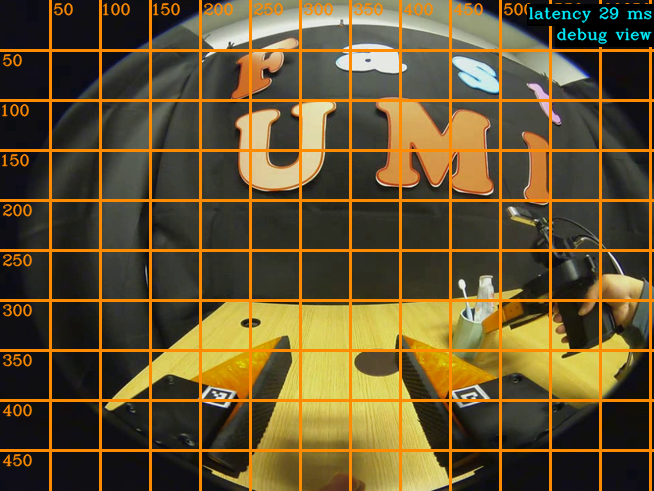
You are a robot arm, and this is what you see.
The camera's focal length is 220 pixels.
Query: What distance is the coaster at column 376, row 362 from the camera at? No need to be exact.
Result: 405 millimeters
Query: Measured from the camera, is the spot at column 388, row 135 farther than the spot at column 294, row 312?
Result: no
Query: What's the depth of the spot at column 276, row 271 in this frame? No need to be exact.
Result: 687 millimeters
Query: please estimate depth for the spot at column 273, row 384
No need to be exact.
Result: 98 millimeters
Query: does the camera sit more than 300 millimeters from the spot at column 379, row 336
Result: yes
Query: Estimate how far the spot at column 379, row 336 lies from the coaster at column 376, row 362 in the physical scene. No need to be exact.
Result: 116 millimeters
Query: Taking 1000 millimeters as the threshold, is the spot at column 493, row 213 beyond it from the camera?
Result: no
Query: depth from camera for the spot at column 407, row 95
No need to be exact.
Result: 504 millimeters
